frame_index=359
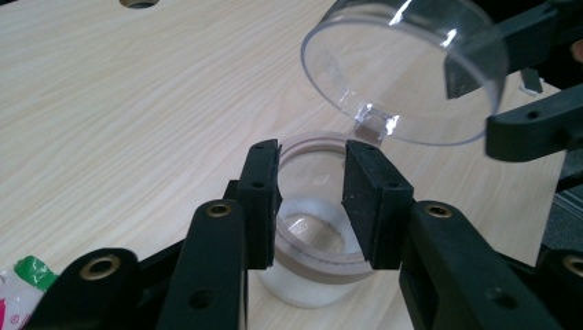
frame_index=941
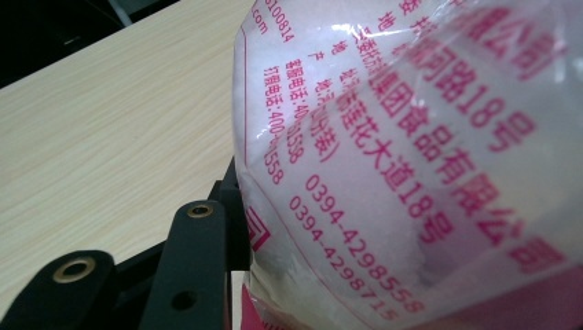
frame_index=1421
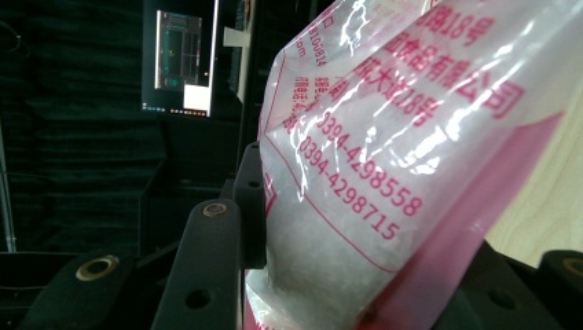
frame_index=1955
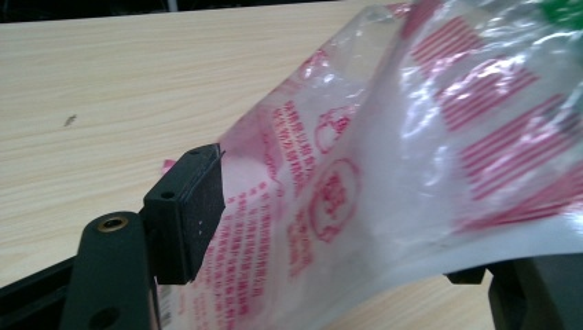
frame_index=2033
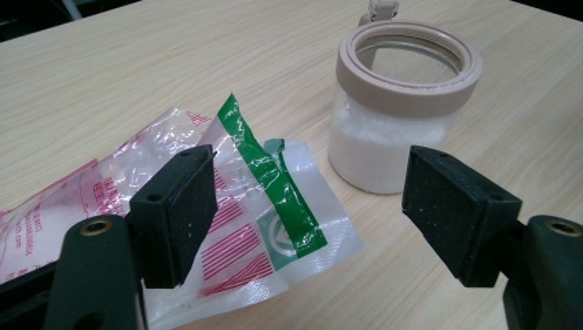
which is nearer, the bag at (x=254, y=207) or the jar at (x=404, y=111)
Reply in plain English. Weighing the bag at (x=254, y=207) against the jar at (x=404, y=111) for camera distance, the nearer is the bag.
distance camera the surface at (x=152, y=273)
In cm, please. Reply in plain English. The surface at (x=152, y=273) sits 7.3 cm from the camera.
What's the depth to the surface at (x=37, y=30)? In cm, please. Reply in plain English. The scene depth at the surface at (x=37, y=30) is 156.6 cm.
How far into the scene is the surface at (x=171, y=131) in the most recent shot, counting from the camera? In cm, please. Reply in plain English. The camera sees the surface at (x=171, y=131) in the most recent shot at a depth of 14.7 cm.
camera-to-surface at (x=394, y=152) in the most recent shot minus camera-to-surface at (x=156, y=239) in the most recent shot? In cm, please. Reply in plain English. The extra depth of the surface at (x=394, y=152) in the most recent shot over the surface at (x=156, y=239) in the most recent shot is 11.2 cm.
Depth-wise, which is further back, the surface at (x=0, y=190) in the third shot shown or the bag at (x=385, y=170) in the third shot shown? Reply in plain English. Comparing the bag at (x=385, y=170) in the third shot shown and the surface at (x=0, y=190) in the third shot shown, the more distant object is the surface at (x=0, y=190) in the third shot shown.
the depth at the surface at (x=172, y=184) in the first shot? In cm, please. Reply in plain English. The surface at (x=172, y=184) in the first shot appears at a camera distance of 24.3 cm.
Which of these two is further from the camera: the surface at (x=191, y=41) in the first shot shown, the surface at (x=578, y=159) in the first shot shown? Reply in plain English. Seen from the camera, of the surface at (x=191, y=41) in the first shot shown and the surface at (x=578, y=159) in the first shot shown the further one is the surface at (x=578, y=159) in the first shot shown.
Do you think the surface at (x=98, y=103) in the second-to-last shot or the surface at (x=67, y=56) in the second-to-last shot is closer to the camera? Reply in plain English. Between the surface at (x=98, y=103) in the second-to-last shot and the surface at (x=67, y=56) in the second-to-last shot, the lens is nearest to the surface at (x=98, y=103) in the second-to-last shot.
